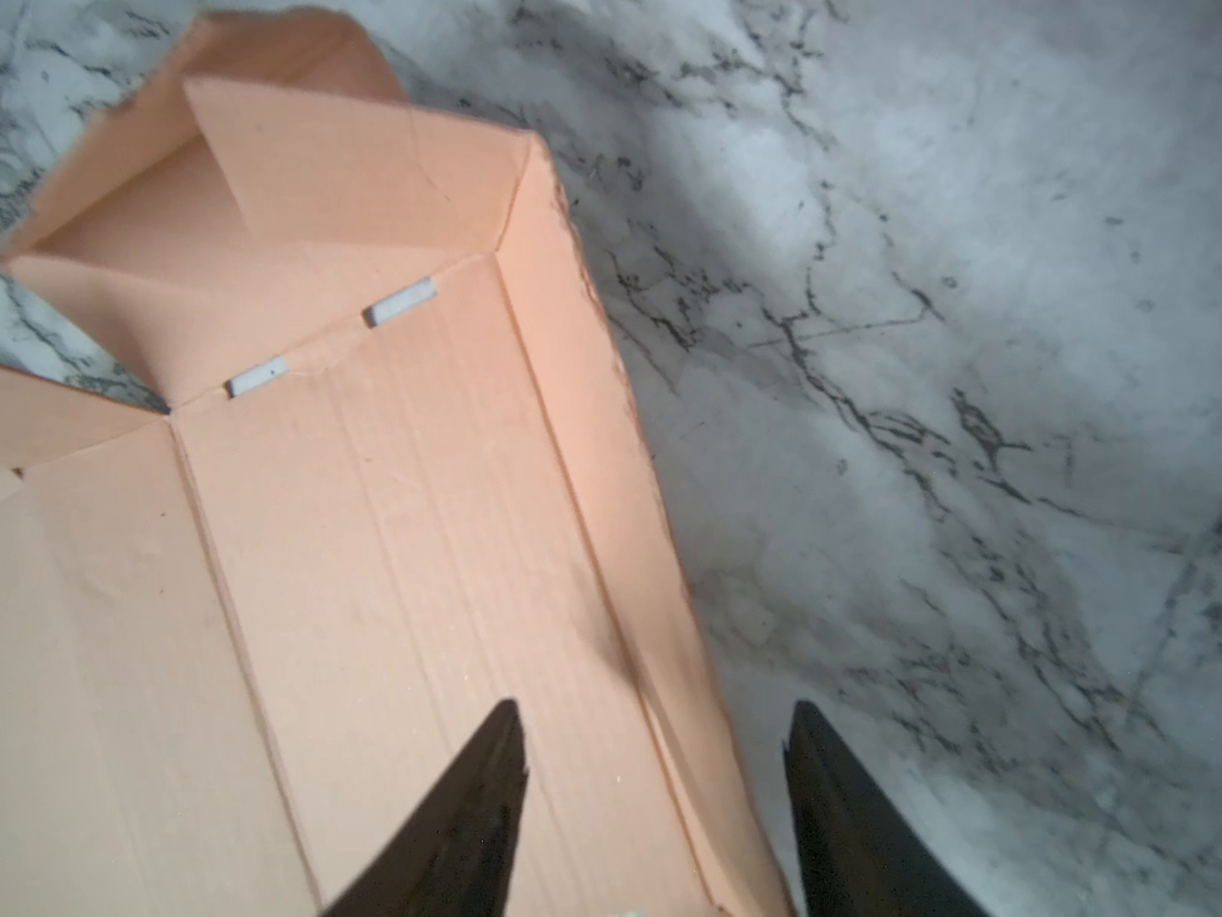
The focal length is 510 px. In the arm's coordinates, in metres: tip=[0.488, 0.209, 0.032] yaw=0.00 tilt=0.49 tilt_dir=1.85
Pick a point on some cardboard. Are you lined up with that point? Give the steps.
Cardboard: pixel (260, 587)
Going straight down, the gripper lands at: (671, 709)
Offset right in the picture ≈ -0.108 m
Offset up in the picture ≈ 0.016 m
Picture right, in the arm's axes = (cos(yaw), sin(yaw)) = (cos(0.00), sin(0.00)) = (1.000, 0.000)
Picture up, in the arm's axes = (-sin(yaw), cos(yaw)) = (0.000, 1.000)
Move = offset right · picture right + offset up · picture up = -0.108 · (1.000, 0.000) + 0.016 · (0.000, 1.000) = (-0.108, 0.016) m
New position = tip + move = (0.488, 0.209) + (-0.108, 0.016) = (0.380, 0.225) m
Length of the move = √((-0.108)² + 0.016²) = 0.109 m
Lined up (within 0.02 m)? 0.109 ≥ 0.02, so no
